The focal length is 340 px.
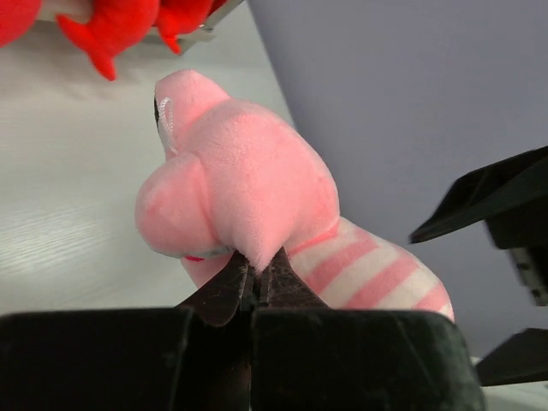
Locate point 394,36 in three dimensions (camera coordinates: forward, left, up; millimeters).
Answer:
(617, -219, 323)

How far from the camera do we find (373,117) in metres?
0.672

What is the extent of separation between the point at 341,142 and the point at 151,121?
16.66 inches

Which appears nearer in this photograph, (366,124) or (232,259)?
(232,259)

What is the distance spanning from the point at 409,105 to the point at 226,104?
1.924 ft

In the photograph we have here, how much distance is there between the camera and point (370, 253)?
14.7cm

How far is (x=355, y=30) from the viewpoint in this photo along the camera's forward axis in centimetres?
64.9

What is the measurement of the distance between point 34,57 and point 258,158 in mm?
334

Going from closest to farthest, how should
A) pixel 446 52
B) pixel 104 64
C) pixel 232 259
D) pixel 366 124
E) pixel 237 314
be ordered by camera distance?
1. pixel 237 314
2. pixel 232 259
3. pixel 104 64
4. pixel 446 52
5. pixel 366 124

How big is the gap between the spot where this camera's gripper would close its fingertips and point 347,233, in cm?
3.9

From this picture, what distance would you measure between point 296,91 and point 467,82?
0.334 metres

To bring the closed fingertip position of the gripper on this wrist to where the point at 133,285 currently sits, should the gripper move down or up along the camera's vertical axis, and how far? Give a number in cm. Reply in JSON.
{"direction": "down", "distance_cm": 6.0}

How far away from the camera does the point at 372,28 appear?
633mm

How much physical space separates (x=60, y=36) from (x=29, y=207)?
196 millimetres

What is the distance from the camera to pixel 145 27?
0.323m

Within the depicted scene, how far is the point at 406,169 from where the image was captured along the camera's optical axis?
2.183ft

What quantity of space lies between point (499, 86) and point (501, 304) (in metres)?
0.403

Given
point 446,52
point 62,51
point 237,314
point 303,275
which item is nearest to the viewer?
point 237,314

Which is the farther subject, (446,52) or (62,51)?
(446,52)

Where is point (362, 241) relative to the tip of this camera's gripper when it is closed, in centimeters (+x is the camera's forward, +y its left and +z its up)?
(0.3, -4.5, 0.2)

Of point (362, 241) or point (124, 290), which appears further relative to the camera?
point (124, 290)

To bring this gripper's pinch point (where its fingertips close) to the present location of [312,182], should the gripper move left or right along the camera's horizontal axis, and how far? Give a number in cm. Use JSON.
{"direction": "right", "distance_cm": 2.1}

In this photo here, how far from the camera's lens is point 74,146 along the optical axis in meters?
0.332

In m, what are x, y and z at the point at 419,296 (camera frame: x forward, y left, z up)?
(0.136, -0.058, -0.035)

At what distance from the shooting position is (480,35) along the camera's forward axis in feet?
1.805

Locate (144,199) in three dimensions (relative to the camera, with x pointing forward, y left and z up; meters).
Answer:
(0.122, 0.048, 0.004)

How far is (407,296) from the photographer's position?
0.442ft
